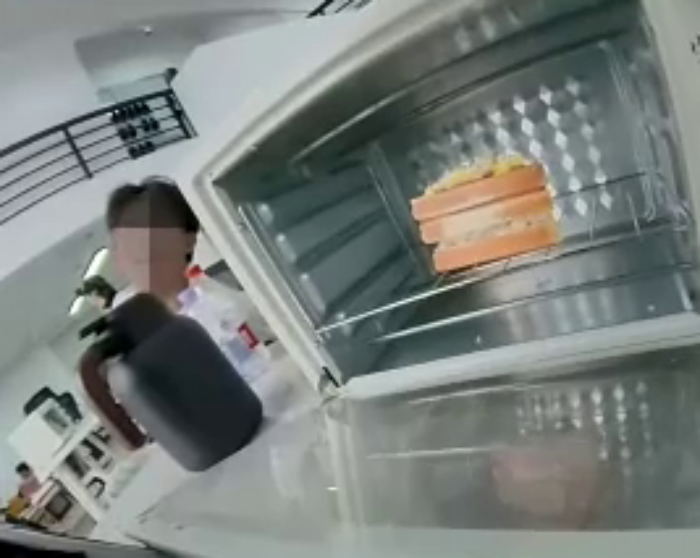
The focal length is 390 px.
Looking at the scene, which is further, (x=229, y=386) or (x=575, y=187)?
(x=229, y=386)

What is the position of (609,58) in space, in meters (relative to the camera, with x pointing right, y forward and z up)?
(0.232, 0.336, 0.240)

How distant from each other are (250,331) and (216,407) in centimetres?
33.8

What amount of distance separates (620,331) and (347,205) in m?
0.32

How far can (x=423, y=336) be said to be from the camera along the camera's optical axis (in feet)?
1.32

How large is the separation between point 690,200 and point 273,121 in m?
0.27

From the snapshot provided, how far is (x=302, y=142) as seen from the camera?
13.56 inches

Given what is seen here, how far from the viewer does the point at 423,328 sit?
1.215 ft

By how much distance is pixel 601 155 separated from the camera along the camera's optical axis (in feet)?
1.22

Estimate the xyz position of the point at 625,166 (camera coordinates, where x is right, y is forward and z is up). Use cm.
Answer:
(27.3, 35.8, 13.8)

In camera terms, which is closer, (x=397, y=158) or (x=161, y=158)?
(x=397, y=158)

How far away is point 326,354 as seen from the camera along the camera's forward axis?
0.37 meters

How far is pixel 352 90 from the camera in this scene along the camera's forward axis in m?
0.28

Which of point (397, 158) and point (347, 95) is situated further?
point (397, 158)

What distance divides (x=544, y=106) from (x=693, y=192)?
27.2 cm

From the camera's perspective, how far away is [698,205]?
16.3 centimetres

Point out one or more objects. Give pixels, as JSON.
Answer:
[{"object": "door glass", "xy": [549, 457]}]

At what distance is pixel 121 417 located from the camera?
392 mm
